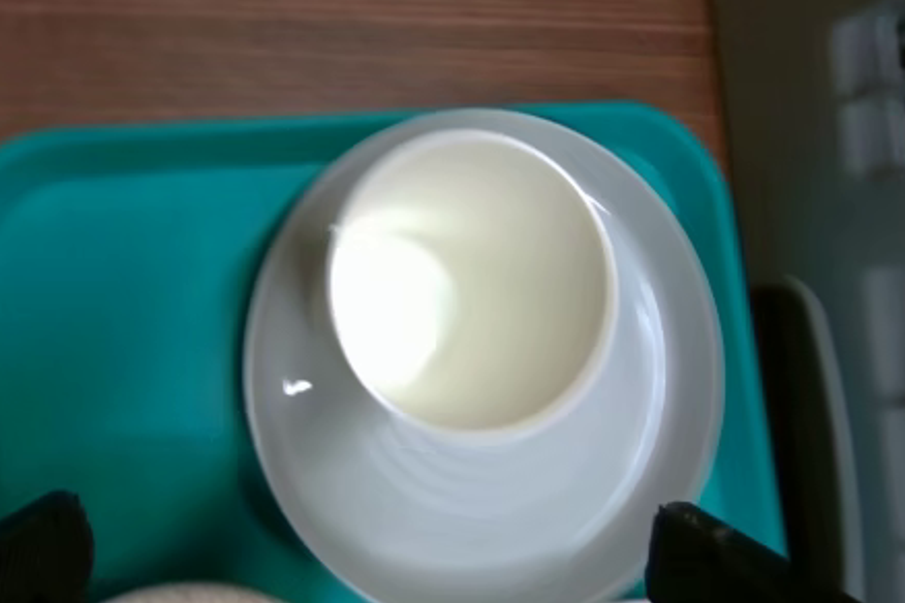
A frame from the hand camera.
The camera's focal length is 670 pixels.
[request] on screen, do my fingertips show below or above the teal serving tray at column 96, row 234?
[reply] below
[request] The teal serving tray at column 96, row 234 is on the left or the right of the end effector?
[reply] left
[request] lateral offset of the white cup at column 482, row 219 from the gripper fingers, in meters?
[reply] right by 0.031 m
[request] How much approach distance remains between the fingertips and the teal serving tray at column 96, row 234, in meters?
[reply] about 0.142 m
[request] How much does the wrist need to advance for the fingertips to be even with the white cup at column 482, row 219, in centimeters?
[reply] about 10.5 cm
